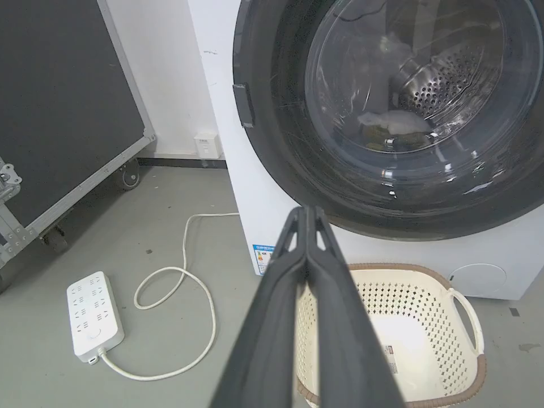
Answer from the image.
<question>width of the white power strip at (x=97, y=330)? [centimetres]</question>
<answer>Width-wise, the white power strip at (x=97, y=330) comes in at 10.9 cm.</answer>
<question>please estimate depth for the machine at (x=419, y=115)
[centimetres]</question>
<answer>From the viewpoint of this photo, the machine at (x=419, y=115) is 43.0 cm away.</answer>
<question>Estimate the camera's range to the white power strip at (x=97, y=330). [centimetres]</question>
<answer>The z-distance from the camera to the white power strip at (x=97, y=330) is 61.1 cm.</answer>
